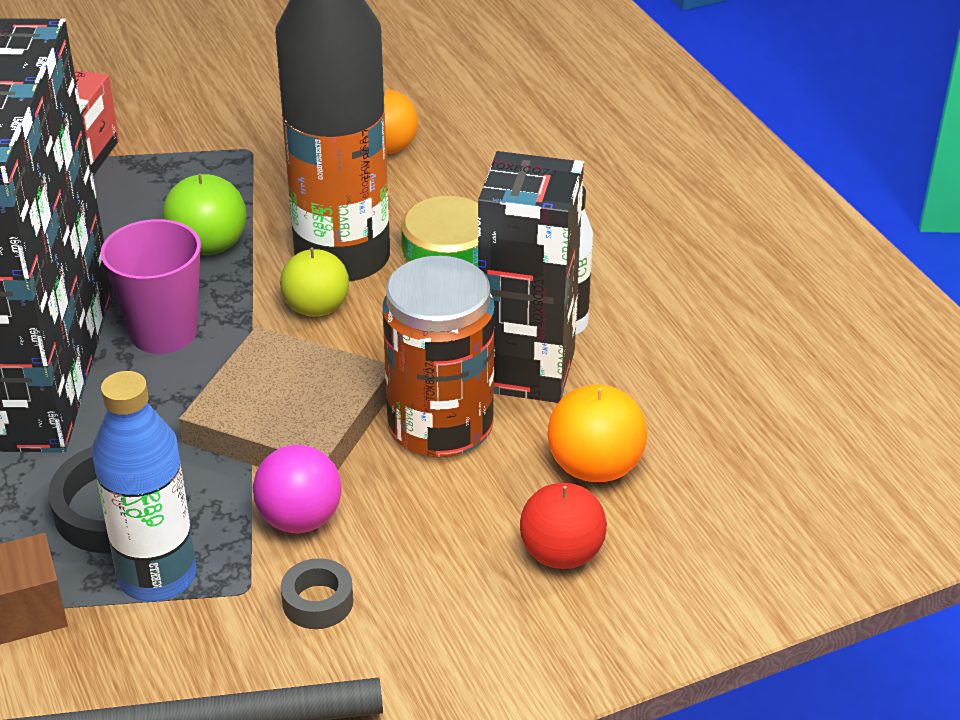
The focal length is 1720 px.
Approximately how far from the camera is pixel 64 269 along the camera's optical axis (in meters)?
1.365

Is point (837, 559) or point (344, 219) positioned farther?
point (344, 219)

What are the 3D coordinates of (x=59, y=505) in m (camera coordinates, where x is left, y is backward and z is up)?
(0.318, -1.299, -0.110)

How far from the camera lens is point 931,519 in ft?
4.343

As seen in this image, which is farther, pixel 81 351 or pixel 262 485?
pixel 81 351

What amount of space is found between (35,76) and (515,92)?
0.628 m

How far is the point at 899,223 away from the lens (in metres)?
3.135

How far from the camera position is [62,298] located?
1.360 m

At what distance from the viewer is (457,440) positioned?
1.359 m

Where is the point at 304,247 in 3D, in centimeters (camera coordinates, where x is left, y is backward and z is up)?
(15.7, -153.8, 10.1)

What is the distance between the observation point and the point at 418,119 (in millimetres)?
1754

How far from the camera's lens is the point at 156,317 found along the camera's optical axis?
4.718ft

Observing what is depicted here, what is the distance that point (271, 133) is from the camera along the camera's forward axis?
5.689ft

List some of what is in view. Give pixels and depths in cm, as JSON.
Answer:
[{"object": "can", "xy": [441, 229], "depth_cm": 155.1}, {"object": "box", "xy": [285, 400], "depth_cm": 138.4}]

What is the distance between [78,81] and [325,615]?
683mm

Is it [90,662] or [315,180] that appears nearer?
[90,662]

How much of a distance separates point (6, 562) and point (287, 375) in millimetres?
290

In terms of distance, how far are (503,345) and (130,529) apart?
35.0 cm
